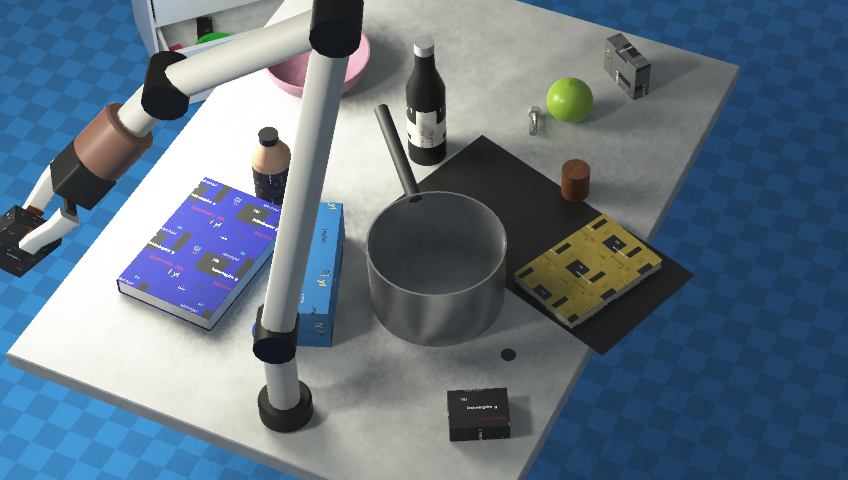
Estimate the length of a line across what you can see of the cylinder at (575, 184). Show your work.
Actual size ≈ 6.4 cm
Endpoints: (575, 159), (575, 201)
Apparent size = 201 - 159 = 42 px
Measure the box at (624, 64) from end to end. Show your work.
Actual size ≈ 9.8 cm
Endpoints: (605, 44), (648, 88)
Apparent size = sqrt((648 - 605)^2 + (88 - 44)^2) = 62 px
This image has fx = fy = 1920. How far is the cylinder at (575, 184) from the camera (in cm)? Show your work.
Depth = focal length * actual size / apparent size = 1920 * 6.4 / 42 = 292.6 cm
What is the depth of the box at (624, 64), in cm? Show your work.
Depth = focal length * actual size / apparent size = 1920 * 9.8 / 62 = 303.5 cm
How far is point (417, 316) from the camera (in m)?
2.69
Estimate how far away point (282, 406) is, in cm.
262.1
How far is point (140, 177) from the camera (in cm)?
394.4
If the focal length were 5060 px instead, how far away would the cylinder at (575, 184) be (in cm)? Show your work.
Depth = focal length * actual size / apparent size = 5060 * 6.4 / 42 = 771.0 cm
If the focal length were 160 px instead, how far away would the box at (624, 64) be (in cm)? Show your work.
Depth = focal length * actual size / apparent size = 160 * 9.8 / 62 = 25.3 cm
